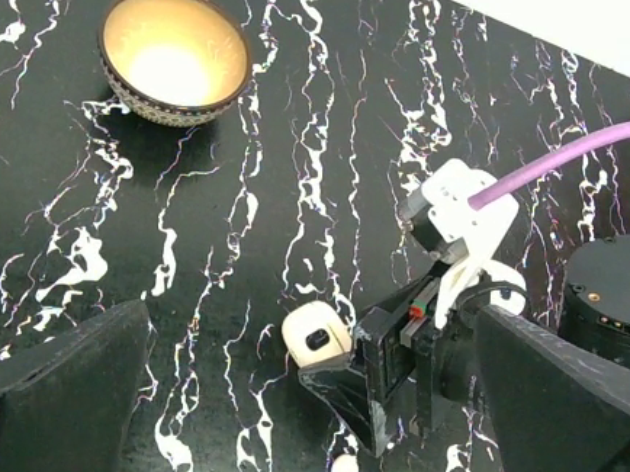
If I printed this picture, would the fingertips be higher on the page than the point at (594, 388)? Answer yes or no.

Yes

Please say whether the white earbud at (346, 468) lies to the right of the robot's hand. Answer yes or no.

Yes

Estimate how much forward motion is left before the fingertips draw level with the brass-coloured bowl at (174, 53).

31.8 cm

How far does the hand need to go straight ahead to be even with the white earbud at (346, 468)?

5.4 cm

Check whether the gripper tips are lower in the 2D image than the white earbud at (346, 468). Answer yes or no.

No

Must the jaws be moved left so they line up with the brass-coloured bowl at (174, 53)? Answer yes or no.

Yes

